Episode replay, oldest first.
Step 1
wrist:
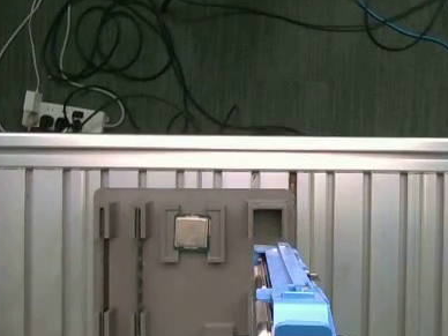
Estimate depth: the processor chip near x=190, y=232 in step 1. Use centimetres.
47.0 centimeters.
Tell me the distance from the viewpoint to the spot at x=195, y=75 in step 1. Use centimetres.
135.3 centimeters.
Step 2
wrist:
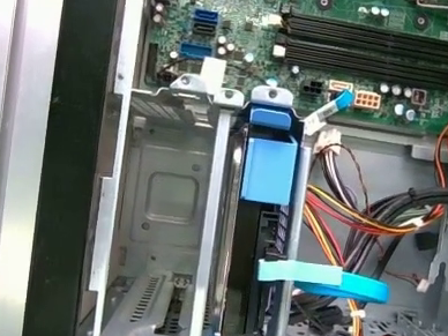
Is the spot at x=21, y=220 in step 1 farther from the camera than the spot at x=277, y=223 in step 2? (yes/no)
Yes.
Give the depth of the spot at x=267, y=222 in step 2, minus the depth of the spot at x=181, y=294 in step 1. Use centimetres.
-28.2 centimeters.
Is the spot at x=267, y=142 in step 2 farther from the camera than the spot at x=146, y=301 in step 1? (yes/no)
No.
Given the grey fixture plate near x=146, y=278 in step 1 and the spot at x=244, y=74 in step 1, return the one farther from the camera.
The spot at x=244, y=74 in step 1.
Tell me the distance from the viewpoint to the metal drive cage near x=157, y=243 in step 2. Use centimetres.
34.9 centimeters.
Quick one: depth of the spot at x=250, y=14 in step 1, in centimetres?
134.5 centimeters.
